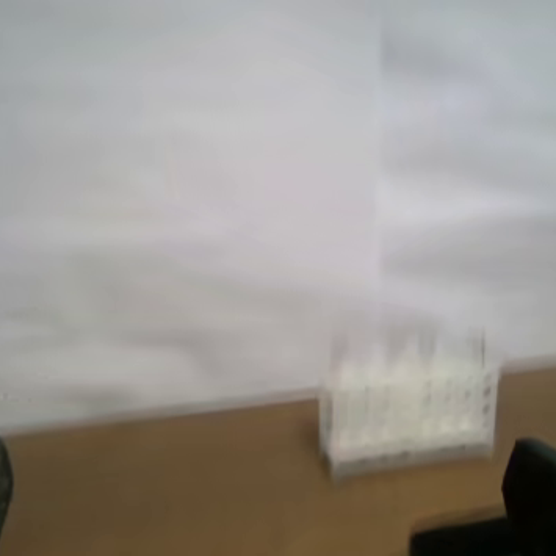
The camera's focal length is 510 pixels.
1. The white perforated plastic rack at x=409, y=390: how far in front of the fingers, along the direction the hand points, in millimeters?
341
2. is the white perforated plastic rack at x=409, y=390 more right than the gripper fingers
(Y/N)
Y
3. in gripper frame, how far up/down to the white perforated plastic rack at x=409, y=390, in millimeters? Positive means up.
-247
